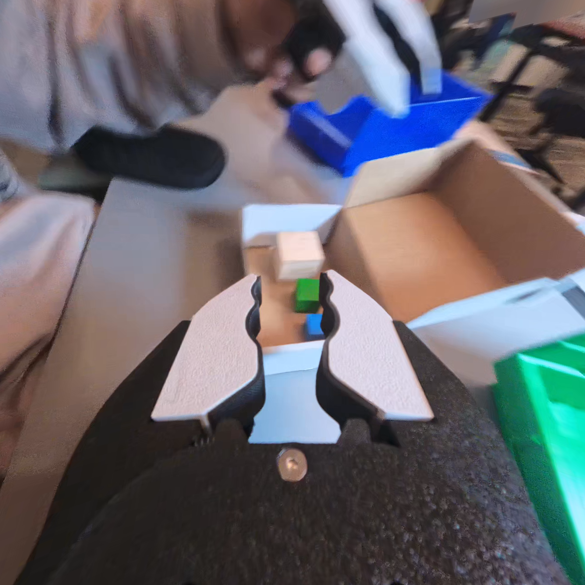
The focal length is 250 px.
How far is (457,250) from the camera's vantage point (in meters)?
0.22

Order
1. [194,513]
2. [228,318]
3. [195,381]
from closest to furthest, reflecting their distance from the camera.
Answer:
[194,513]
[195,381]
[228,318]

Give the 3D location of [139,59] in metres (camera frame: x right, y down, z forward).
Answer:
(-0.145, -0.220, 0.232)

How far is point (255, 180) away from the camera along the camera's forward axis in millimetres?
359

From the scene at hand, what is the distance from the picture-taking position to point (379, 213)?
0.25 metres

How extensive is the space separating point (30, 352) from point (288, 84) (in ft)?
1.00

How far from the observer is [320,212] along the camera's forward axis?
0.26m

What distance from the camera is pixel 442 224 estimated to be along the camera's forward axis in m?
0.24

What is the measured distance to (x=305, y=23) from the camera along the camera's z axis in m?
0.15

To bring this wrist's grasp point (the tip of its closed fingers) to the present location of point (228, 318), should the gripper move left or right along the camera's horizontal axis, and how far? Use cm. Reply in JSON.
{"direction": "left", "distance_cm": 2.4}

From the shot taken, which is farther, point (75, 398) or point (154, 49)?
point (154, 49)

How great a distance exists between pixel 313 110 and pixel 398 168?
13.44 inches

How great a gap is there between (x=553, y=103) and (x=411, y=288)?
8.737ft

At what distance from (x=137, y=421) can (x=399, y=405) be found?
0.219ft

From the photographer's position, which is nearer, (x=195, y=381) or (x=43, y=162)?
(x=195, y=381)

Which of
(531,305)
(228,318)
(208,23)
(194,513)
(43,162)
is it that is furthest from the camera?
(43,162)

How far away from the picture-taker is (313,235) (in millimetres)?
252

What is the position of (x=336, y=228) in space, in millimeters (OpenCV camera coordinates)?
(50, -72, 279)

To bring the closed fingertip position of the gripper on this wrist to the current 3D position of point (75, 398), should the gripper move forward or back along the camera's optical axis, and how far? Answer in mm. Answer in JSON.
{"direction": "forward", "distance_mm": 36}

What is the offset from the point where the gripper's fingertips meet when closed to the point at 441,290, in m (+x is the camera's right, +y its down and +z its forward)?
(0.122, 0.007, 0.056)

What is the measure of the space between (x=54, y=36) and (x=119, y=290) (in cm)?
22.9

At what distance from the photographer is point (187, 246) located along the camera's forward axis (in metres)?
0.27

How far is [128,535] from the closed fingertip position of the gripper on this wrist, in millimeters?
117

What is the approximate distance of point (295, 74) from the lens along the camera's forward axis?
202mm

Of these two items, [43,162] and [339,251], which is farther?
[43,162]

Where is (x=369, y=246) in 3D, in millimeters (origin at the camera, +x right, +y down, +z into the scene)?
(73, -43, 232)

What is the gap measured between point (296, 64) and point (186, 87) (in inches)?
5.13
